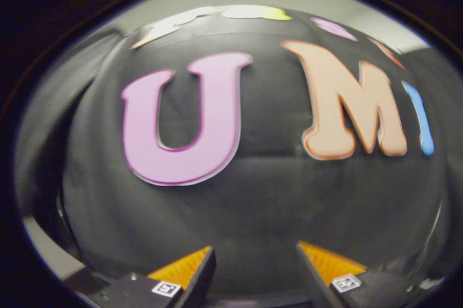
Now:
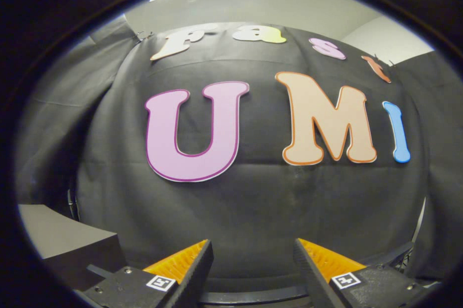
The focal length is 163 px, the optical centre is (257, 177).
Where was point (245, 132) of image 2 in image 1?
[246, 117]
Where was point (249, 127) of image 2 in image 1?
[250, 112]
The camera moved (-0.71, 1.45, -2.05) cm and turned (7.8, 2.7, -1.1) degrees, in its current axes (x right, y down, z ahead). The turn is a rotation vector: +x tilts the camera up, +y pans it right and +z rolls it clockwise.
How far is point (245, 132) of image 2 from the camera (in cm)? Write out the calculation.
Match in image 1: (246, 117)
Lens distortion: too large to triangulate
Depth by eye ≈ 29.7 cm
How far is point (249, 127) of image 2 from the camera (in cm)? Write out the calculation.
Match in image 1: (250, 112)
Lens distortion: too large to triangulate
Depth by eye ≈ 29.9 cm
